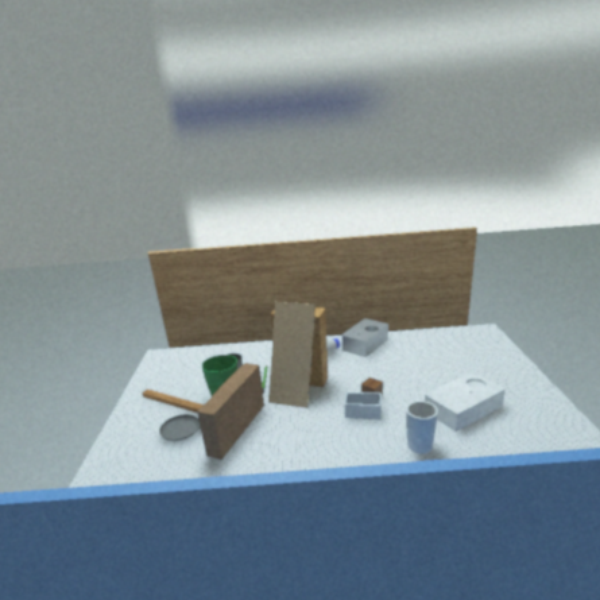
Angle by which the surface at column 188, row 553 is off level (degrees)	90
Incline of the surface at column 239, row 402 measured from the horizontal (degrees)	90
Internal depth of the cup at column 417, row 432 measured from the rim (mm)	85
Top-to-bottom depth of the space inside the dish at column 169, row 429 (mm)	10
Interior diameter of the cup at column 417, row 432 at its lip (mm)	52
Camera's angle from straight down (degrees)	68
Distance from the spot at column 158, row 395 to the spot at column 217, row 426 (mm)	303
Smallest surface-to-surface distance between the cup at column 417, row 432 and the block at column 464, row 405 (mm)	61
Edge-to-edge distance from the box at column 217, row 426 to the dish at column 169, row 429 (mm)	56
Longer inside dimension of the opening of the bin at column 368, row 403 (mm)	73
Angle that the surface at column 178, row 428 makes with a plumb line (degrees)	89
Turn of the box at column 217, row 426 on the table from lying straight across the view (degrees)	68
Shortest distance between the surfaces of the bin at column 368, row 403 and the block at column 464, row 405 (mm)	93
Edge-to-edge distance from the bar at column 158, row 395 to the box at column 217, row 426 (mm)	93
